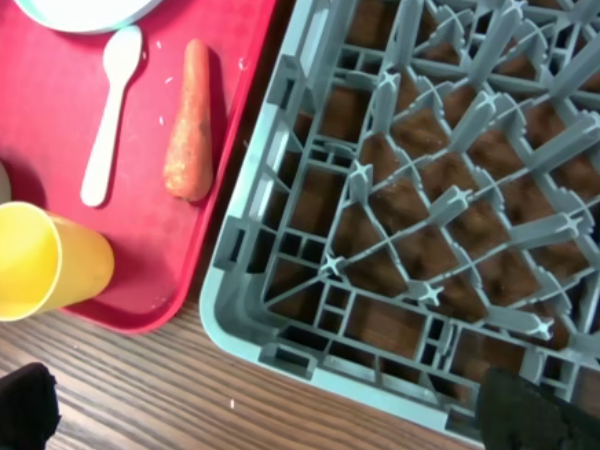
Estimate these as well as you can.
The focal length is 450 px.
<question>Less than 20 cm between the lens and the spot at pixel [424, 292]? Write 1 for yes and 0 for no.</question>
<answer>0</answer>
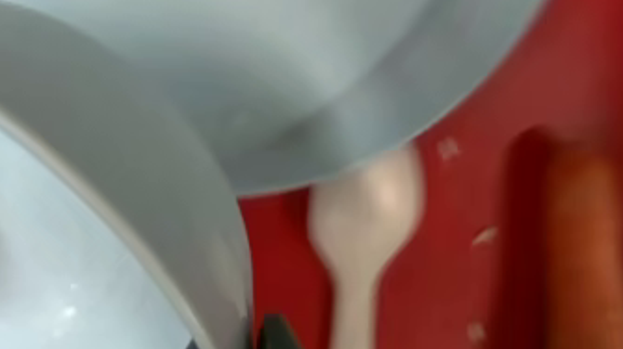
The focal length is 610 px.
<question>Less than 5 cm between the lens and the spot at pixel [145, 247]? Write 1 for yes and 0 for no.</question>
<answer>0</answer>
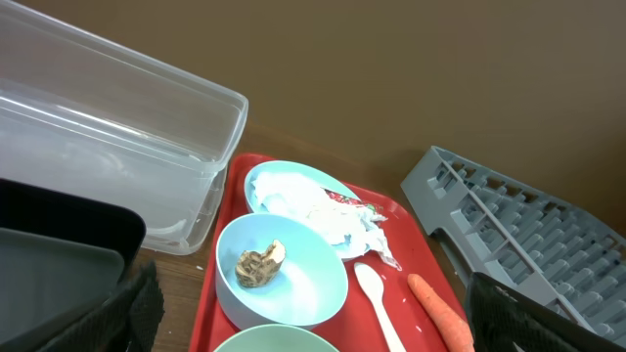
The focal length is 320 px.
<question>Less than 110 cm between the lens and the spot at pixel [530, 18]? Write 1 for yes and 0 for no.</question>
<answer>1</answer>
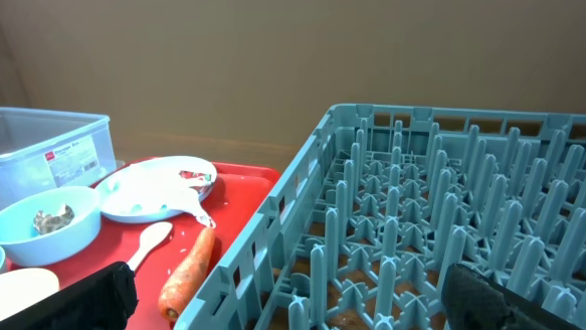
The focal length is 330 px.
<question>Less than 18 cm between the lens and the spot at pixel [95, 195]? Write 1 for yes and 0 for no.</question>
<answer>0</answer>
